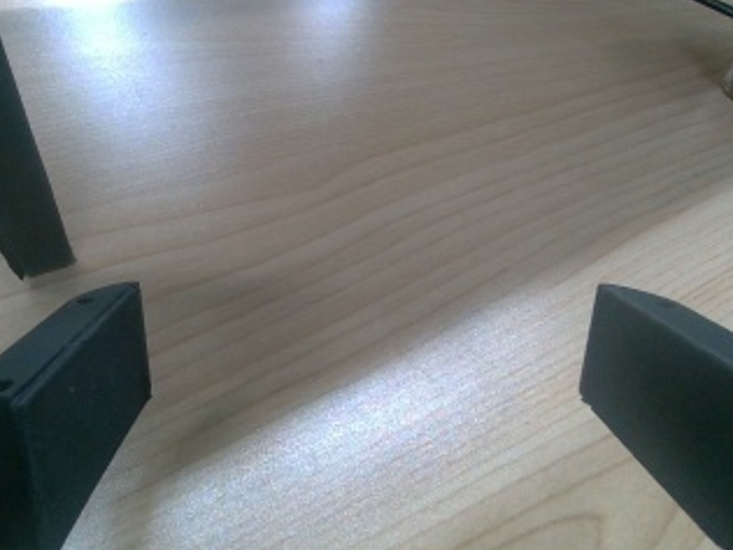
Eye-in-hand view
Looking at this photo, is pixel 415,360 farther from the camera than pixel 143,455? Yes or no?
yes
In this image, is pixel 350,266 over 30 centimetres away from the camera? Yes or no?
no
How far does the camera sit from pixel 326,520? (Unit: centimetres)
10.7 centimetres
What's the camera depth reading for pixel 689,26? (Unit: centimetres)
34.5 centimetres
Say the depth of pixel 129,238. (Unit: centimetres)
14.3 centimetres
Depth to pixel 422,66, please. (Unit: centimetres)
24.3 centimetres
